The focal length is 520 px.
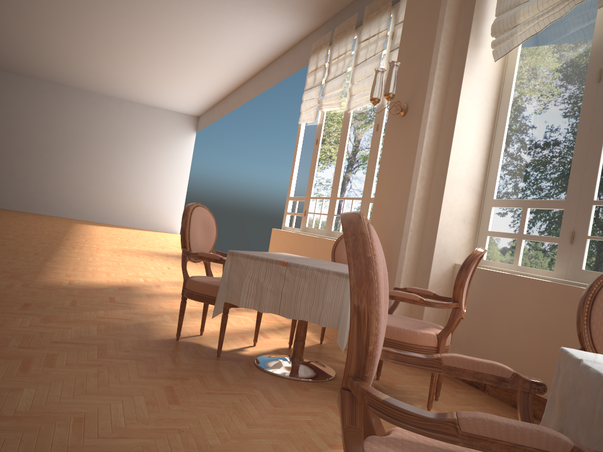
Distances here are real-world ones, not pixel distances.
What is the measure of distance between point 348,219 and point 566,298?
7.93 feet

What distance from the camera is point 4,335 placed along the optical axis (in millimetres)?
2968

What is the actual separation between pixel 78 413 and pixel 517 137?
3.25 m

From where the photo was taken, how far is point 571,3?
3.17 meters

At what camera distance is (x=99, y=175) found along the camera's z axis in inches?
650

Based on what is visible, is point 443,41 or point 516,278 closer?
point 516,278

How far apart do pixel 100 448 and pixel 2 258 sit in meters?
4.84

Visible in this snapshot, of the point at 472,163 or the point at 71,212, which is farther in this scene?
the point at 71,212

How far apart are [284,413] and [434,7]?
3233 mm

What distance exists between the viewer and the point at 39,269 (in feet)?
17.9

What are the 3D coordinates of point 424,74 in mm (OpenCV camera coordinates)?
(949, -1221, 4034)

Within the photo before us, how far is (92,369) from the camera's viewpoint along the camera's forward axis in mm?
2635

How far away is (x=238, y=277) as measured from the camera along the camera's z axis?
9.93ft

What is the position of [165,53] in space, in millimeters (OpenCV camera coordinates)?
(-2817, -3718, 10836)

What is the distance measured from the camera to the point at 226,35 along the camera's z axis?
917cm

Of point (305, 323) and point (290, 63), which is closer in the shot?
point (305, 323)

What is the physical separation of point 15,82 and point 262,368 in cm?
1579

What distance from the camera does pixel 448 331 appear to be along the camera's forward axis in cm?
279

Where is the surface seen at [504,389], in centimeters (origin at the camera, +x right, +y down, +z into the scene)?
(128, 99, 328)

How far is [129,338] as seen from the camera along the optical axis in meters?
3.33

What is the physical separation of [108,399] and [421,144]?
280 centimetres

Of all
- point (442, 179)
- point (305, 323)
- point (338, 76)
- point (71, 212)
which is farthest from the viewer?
point (71, 212)

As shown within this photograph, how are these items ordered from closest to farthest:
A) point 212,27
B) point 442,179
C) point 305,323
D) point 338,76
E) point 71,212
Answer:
point 305,323, point 442,179, point 338,76, point 212,27, point 71,212
